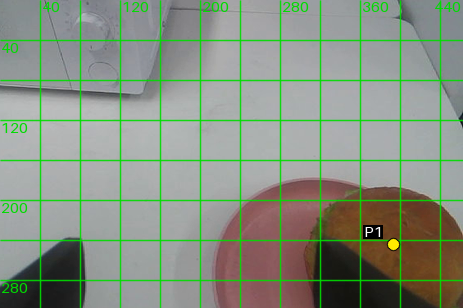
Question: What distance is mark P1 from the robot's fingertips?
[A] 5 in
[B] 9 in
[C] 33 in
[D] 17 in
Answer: B

